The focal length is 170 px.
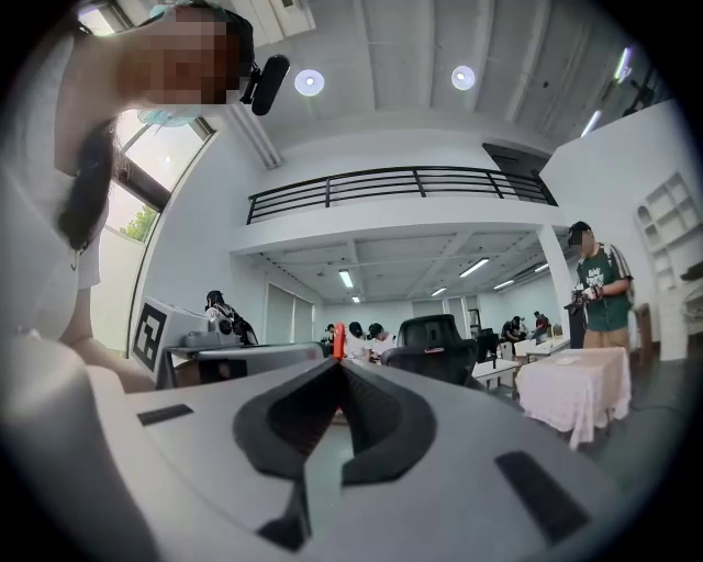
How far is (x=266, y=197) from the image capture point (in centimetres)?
282.9

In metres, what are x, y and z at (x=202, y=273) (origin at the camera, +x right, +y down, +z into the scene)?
(-1.977, -0.101, 1.889)

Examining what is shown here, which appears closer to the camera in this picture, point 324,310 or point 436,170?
point 436,170

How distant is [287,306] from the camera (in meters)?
4.35

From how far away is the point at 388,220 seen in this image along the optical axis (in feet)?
6.85

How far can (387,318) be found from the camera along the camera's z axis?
4.80 meters

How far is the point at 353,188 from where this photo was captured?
2.55 meters

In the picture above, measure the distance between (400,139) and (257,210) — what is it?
323.8 centimetres

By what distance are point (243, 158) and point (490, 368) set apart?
5.26 metres

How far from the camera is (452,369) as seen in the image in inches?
27.82

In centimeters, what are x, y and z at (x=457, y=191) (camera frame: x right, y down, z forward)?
(188.5, -150.7, 227.6)

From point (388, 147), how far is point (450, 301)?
4.51m

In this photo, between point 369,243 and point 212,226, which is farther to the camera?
point 369,243

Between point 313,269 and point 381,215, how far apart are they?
2.24 metres

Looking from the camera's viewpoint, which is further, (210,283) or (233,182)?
(233,182)

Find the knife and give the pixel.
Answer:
(337, 338)

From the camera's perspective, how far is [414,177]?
2.42 m

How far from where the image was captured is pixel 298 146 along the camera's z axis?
3.08m
